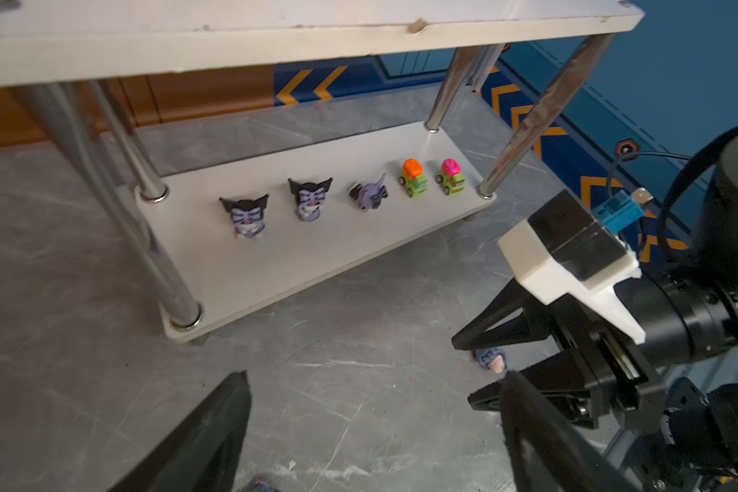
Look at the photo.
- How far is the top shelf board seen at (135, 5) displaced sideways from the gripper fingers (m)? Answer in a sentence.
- Lining my fingers up with the top shelf board seen at (135, 5) takes a sideways move of 0.096 m to the left.
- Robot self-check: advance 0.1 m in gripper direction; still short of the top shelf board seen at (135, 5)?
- No.
